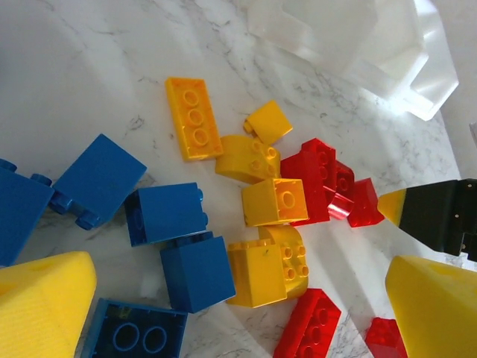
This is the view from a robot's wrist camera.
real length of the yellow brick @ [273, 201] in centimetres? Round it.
about 5 cm
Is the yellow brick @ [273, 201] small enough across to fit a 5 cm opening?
yes
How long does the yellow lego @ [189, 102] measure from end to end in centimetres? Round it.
about 6 cm
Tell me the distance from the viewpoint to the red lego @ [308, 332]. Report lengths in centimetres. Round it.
about 22 cm
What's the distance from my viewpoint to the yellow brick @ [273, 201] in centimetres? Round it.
about 21 cm
